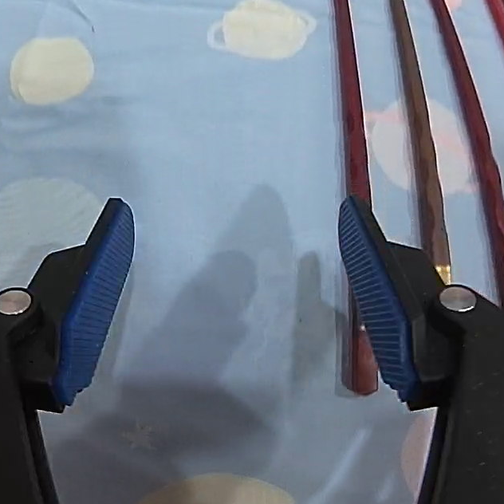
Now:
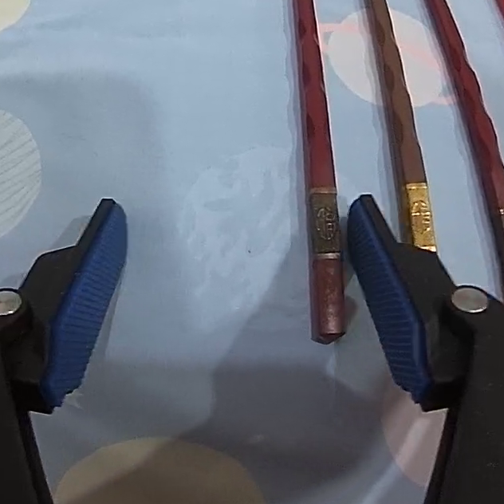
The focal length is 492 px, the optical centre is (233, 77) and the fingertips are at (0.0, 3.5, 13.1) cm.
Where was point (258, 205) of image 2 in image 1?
[309, 282]
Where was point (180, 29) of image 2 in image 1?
[240, 113]
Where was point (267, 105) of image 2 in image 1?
[318, 193]
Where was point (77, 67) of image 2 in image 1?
[144, 145]
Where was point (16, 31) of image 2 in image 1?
[82, 103]
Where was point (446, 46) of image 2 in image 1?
[473, 136]
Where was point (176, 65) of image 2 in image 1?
[237, 150]
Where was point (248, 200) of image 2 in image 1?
[301, 278]
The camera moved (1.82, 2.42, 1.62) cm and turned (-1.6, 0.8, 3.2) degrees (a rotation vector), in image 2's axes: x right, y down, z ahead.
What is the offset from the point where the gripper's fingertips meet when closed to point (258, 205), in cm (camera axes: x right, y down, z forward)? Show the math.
Match in image 1: (309, 282)
Lens distortion: too large to triangulate
Depth ≈ 12.8 cm
Right of the camera = (x − centre x) × depth ÷ focal length = (258 − 233) × 12.8 ÷ 492 = 0.7 cm
Down from the camera = (y − centre y) × depth ÷ focal length = (205 − 77) × 12.8 ÷ 492 = 3.3 cm
From the fingertips = (right, down, depth) − fingertips = (0.7, 3.3, 12.8) − (0.0, 3.5, 13.1) = (0.7, -0.2, -0.3) cm
Between the fingers? yes
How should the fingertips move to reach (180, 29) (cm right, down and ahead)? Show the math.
Match in image 1: (240, 113)
Lens distortion: small
With the camera's turn undone = (240, 113) rotated by (1.6, -0.8, -3.2) degrees = (235, 99)
Shift in y = 99 − 29 = 70 px
Pixels from centre = 99 − 77 = 22 px
Depth = (focal length × move down − pixels from centre × move ahead) ÷ shift = (492 × 2.42 − 22 × 1.62) ÷ 70 = (1190.64 − 35.64) ÷ 70 = 1155 ÷ 70 = 16.5 cm
Right of the camera = (x − centre x) × depth ÷ focal length = (180 − 233) × 16.5 ÷ 492 = -1.8 cm
Down from the camera = (y − centre y) × depth ÷ focal length = (29 − 77) × 16.5 ÷ 492 = -1.6 cm
From the fingertips = (right, down, depth) − fingertips = (-1.8, -1.6, 16.5) − (0.0, 3.5, 13.1) = (-1.8, -5.1, 3.4) cm
Between the fingers? no
